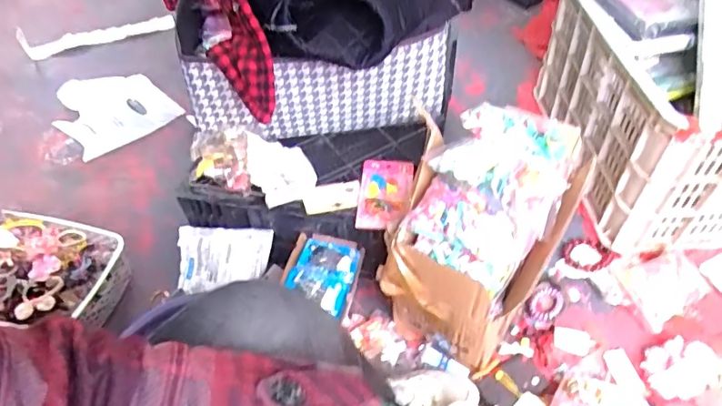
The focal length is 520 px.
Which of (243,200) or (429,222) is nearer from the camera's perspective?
(429,222)

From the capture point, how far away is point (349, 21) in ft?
2.25

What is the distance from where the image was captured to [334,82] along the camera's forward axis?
77.4 cm

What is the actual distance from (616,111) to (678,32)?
0.14m

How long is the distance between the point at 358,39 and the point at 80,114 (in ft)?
2.91

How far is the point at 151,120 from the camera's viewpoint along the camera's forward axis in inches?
48.64

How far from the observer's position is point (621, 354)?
2.650 feet

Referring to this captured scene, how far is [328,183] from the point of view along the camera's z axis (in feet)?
2.73

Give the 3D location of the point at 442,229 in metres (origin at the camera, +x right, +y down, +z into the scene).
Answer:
(0.100, 0.033, 0.644)

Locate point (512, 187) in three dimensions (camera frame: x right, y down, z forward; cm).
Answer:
(17.7, -1.8, 61.2)

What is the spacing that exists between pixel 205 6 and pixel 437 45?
1.405 feet

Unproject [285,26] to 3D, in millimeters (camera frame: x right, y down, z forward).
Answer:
(-96, -224, 665)

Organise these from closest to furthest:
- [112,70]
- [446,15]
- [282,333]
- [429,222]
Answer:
[282,333] → [429,222] → [446,15] → [112,70]

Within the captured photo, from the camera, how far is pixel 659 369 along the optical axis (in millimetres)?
777

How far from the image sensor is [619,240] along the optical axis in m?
0.93

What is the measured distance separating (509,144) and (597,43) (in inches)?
15.08

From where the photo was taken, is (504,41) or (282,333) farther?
(504,41)

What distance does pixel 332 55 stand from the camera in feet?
2.32

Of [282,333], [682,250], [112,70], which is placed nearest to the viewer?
[282,333]

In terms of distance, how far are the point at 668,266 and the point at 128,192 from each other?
3.389ft

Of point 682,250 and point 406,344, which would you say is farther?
point 682,250

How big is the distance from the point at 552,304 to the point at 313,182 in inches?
17.17

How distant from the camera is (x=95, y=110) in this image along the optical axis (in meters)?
1.25
